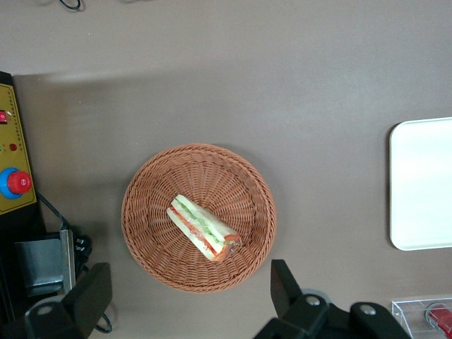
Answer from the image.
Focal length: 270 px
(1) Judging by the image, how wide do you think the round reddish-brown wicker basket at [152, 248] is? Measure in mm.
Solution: About 291 mm, judging by the image.
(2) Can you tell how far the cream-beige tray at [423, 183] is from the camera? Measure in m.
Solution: 0.551 m or so.
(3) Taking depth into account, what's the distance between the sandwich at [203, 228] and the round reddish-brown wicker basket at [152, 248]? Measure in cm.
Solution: 14.9 cm or so.
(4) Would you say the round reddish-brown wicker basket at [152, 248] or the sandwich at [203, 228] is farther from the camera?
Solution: The round reddish-brown wicker basket lies farther out.
